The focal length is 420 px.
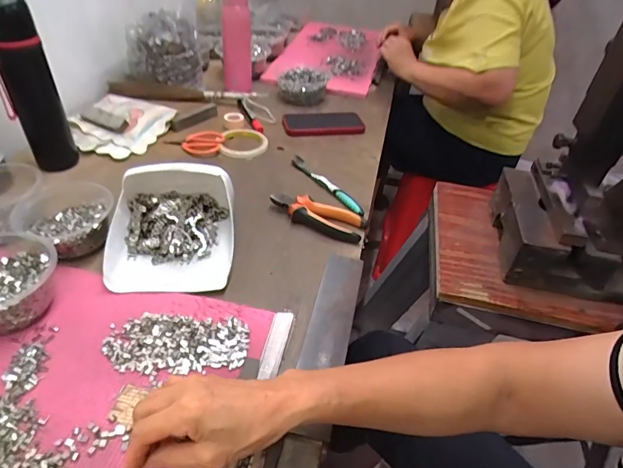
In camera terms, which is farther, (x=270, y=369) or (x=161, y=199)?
(x=161, y=199)

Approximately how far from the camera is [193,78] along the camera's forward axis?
953 millimetres

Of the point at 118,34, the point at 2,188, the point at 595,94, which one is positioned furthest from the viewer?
the point at 118,34

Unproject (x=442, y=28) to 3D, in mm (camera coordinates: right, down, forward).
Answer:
(357, -562, 1137)

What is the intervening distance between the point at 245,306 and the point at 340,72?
861 mm

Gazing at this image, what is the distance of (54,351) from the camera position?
0.43 metres

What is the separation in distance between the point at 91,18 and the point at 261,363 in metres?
0.78

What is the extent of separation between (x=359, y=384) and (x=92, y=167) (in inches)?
23.27

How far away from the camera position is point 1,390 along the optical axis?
389 mm

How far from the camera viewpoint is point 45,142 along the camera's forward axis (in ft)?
2.16

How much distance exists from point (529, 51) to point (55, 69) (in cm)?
105.5

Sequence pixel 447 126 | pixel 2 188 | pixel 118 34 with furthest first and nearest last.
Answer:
pixel 447 126, pixel 118 34, pixel 2 188

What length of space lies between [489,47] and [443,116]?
0.23 meters

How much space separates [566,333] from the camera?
0.58 metres

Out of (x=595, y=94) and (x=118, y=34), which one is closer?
(x=595, y=94)

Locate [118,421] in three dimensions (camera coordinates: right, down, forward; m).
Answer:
(-0.176, 0.170, 0.379)

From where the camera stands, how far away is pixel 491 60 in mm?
968

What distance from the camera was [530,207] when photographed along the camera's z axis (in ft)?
2.09

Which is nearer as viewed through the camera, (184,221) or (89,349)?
(89,349)

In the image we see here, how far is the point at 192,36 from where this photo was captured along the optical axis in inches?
34.94

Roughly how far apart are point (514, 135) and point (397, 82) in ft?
1.20

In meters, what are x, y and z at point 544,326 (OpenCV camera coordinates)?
(0.330, 0.130, 0.589)

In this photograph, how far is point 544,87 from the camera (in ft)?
3.53
